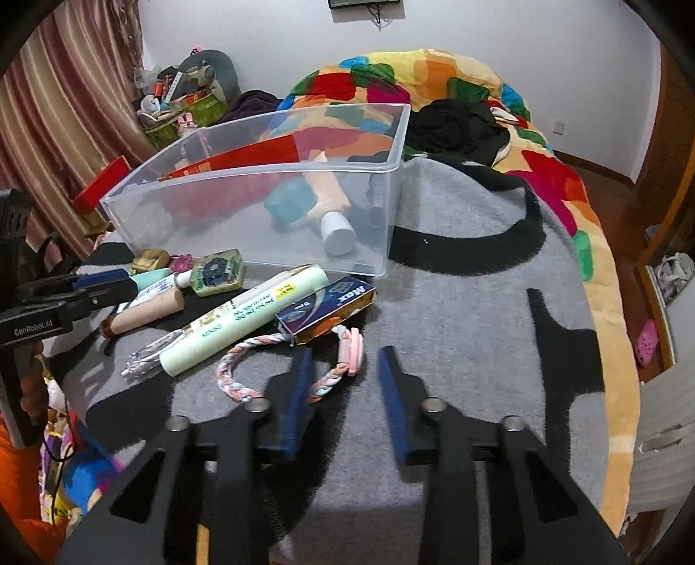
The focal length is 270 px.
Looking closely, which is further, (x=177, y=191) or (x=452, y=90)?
(x=452, y=90)

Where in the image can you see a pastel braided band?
(248, 370)

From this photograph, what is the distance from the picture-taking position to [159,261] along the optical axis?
19.4 centimetres

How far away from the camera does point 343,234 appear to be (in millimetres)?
142

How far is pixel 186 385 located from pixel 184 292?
0.08m

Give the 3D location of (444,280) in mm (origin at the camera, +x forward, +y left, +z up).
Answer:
(155, -63, 5)

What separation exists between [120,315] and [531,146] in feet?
2.61

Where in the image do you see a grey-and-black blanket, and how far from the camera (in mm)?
(468, 305), 141 mm

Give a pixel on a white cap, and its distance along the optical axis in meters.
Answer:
[332, 217], 0.133 meters

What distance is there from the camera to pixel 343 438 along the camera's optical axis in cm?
10.3

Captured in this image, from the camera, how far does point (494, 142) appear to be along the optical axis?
473 mm

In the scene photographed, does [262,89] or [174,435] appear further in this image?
[262,89]

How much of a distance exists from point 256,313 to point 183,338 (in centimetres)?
4.6

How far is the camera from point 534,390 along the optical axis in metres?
0.10

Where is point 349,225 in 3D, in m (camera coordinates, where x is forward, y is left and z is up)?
(0.136, -0.005, 0.033)

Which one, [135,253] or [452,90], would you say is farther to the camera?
[452,90]

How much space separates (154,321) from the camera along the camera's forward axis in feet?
0.52

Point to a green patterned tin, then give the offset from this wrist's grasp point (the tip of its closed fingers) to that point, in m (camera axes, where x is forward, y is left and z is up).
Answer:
(218, 272), offset (0.035, 0.082, 0.047)

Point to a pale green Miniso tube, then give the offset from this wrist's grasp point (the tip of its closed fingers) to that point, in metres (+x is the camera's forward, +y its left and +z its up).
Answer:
(242, 323), offset (0.005, 0.053, 0.018)

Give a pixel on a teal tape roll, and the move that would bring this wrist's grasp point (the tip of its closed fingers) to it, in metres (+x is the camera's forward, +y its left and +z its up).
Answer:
(289, 201), offset (0.002, 0.028, 0.081)

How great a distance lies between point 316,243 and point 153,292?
4.95 inches

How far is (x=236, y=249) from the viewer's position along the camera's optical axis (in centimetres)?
17.3

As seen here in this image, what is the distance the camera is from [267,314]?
0.14 meters
